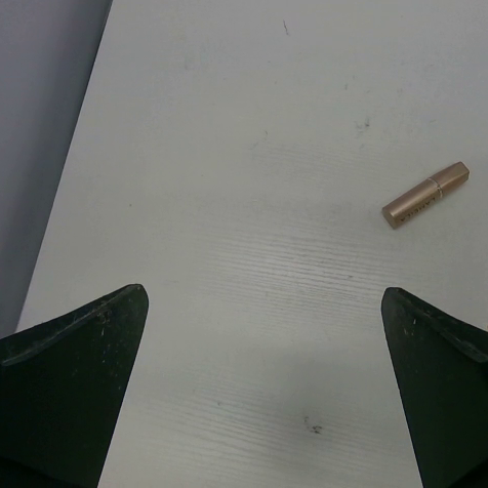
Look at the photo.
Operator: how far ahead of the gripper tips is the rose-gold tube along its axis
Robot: 0.171 m from the fingertips.
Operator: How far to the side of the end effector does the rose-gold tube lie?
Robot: For the rose-gold tube: 0.130 m to the right.
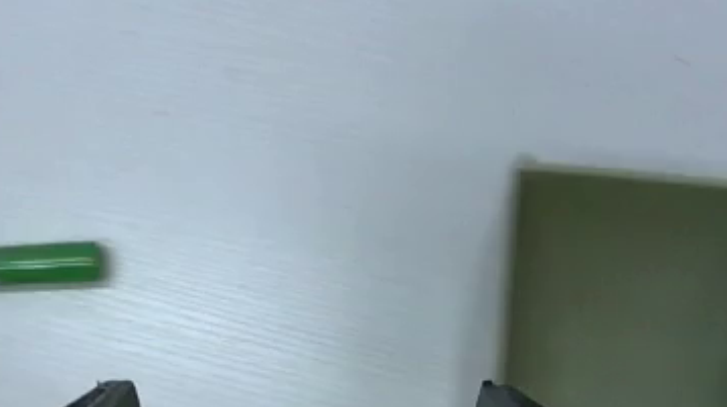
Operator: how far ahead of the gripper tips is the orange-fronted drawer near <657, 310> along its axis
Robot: 0.119 m from the fingertips.
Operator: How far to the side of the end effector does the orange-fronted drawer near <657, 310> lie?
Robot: For the orange-fronted drawer near <657, 310>: 0.140 m to the right.
